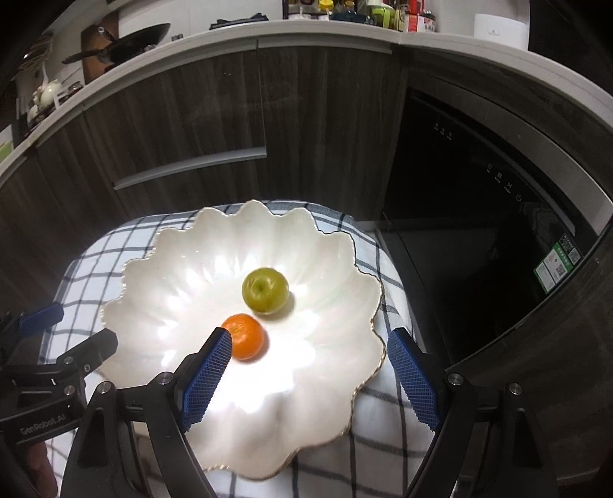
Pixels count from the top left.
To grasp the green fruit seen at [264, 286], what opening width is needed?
Probably around 0.05 metres.
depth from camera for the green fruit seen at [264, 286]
I'd estimate 0.22 metres.
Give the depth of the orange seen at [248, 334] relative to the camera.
Approximately 0.20 metres.
